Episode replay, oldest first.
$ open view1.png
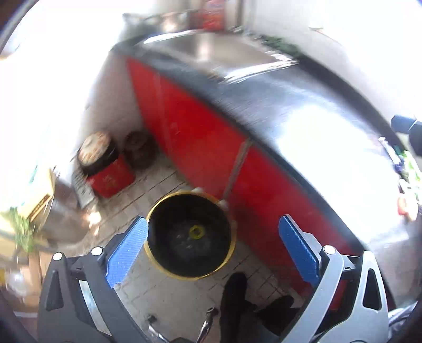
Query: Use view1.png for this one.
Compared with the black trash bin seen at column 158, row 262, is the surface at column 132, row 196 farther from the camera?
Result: Yes.
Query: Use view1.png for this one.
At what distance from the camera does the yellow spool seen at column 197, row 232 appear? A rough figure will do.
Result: Its depth is about 24 inches.
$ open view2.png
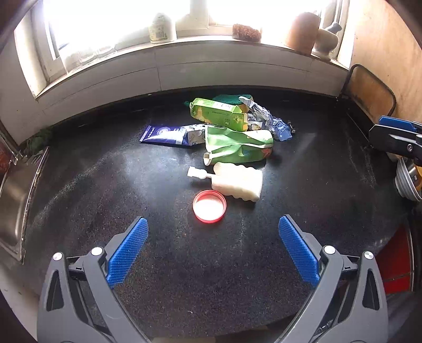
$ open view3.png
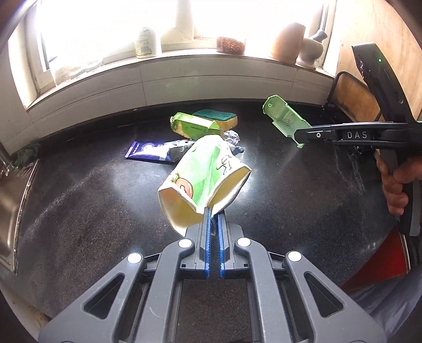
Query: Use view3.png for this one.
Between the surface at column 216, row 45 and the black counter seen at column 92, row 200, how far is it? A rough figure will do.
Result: It comes to 19 inches.
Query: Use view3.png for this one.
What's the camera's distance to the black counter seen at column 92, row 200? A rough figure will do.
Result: The camera is 10 inches from the black counter seen at column 92, row 200.
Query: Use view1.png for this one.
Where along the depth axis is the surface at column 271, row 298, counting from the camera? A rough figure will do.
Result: Looks like 27 inches.
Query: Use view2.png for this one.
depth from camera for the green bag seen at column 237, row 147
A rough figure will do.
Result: Maybe 11 inches.
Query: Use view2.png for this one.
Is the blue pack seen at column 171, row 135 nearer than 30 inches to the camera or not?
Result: Yes.
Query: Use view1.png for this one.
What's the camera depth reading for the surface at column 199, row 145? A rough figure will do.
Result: It's roughly 20 inches from the lens.
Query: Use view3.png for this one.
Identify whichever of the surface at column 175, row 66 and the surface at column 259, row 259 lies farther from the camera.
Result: It's the surface at column 175, row 66.
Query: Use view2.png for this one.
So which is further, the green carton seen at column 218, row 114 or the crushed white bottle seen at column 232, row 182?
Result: Farther: the green carton
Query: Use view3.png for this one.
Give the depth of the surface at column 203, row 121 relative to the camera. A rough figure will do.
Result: Roughly 12 inches from the viewpoint.
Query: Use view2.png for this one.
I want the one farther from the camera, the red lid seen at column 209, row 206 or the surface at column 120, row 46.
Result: The surface at column 120, row 46, by depth.
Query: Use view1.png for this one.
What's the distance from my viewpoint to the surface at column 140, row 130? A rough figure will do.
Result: Maybe 41 inches.
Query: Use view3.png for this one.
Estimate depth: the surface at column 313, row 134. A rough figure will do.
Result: Estimated at 6 inches.
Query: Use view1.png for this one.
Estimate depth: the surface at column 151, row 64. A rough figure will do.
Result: 13 inches or so.
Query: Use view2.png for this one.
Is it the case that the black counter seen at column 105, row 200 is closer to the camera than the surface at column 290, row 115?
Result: Yes.
